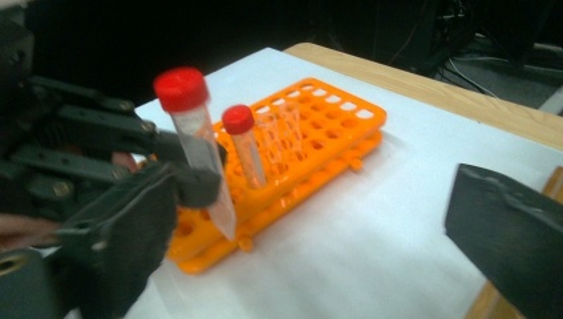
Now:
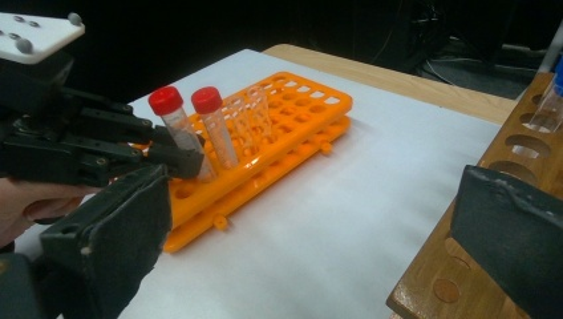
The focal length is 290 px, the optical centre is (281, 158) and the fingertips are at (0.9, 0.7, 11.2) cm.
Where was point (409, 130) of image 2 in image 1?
[445, 148]
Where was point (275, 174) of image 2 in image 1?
[303, 193]
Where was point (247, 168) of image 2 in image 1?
[276, 187]
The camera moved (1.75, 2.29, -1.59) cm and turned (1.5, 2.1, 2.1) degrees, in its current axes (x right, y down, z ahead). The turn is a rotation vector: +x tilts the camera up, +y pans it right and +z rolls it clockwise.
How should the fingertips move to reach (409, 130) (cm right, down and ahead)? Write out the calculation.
Same point in image 1: (445, 148)
Lens distortion: small
Without the rotation = (445, 148) rotated by (-1.5, -2.1, -2.1) degrees = (431, 150)
Disparity in x = 431 - 409 = 22 px
Pixels from centre = 431 - 281 = 150 px
Depth = (focal length * move right - pixels from centre * move ahead) / disparity = (290 * 1.75 - 150 * (-1.59)) / 22 = (507.5 - (-238.5)) / 22 = 746 / 22 = 33.9 cm
Right of the camera = (x - centre x) * depth / focal length = (409 - 281) * 33.9 / 290 = 15.0 cm
Down from the camera = (y - centre y) * depth / focal length = (130 - 158) * 33.9 / 290 = -3.3 cm
Offset = (right, down, depth) - fingertips = (15.0, -3.3, 33.9) - (0.9, 0.7, 11.2) = (14.1, -4.0, 22.7) cm
If I closed now, would that point be between the fingertips? no
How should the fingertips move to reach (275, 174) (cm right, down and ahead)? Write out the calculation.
Same point in image 1: (303, 193)
Lens distortion: small
Without the rotation = (303, 193) rotated by (-1.5, -2.1, -2.1) degrees = (294, 200)
Disparity in y = 200 - 174 = 26 px
Pixels from centre = 200 - 158 = 42 px
Depth = (focal length * move down - pixels from centre * move ahead) / disparity = (290 * 2.29 - 42 * (-1.59)) / 26 = (664.1 - (-66.78)) / 26 = 730.88 / 26 = 28.1 cm
Right of the camera = (x - centre x) * depth / focal length = (275 - 281) * 28.1 / 290 = -0.6 cm
Down from the camera = (y - centre y) * depth / focal length = (174 - 158) * 28.1 / 290 = 1.6 cm
Offset = (right, down, depth) - fingertips = (-0.6, 1.6, 28.1) - (0.9, 0.7, 11.2) = (-1.5, 0.9, 16.9) cm
If I closed now, would that point be between the fingertips? no
